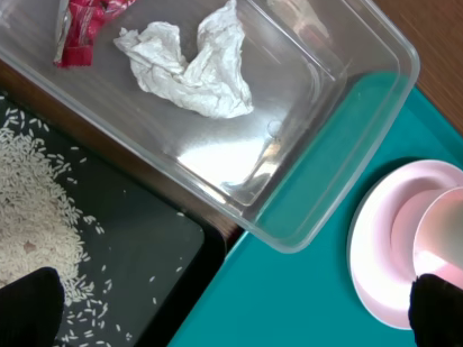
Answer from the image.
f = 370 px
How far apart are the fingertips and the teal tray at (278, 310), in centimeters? 30cm
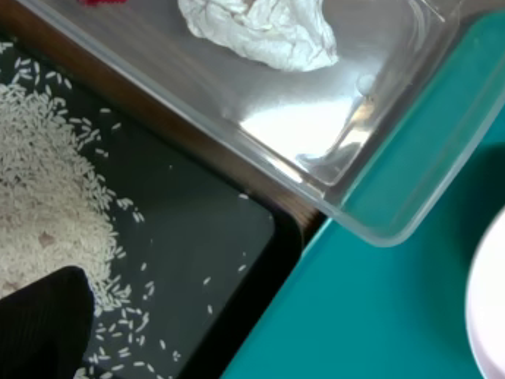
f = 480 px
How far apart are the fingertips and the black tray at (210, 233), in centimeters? 25cm
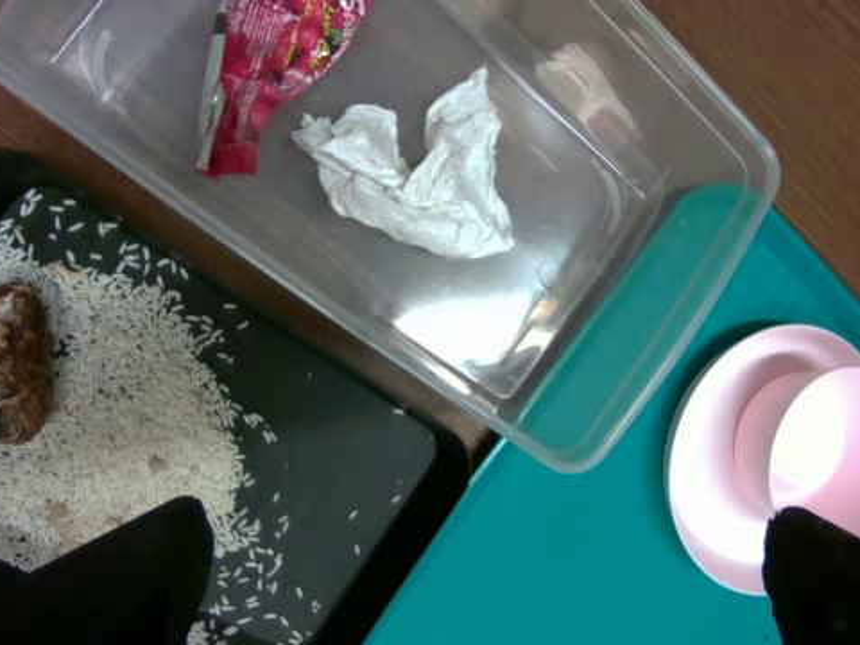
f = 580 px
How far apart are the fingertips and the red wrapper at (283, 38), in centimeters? 27cm
